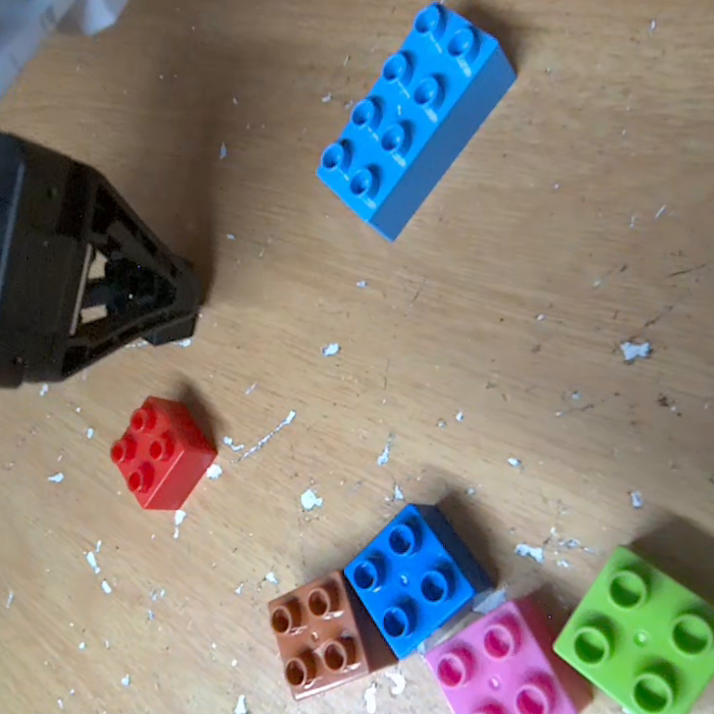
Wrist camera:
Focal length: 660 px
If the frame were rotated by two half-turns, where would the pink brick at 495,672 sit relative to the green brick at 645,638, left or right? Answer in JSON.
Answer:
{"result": "left"}
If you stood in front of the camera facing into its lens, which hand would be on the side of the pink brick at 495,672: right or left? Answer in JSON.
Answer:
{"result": "left"}
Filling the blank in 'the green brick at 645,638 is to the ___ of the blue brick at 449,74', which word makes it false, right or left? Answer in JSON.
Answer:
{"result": "left"}
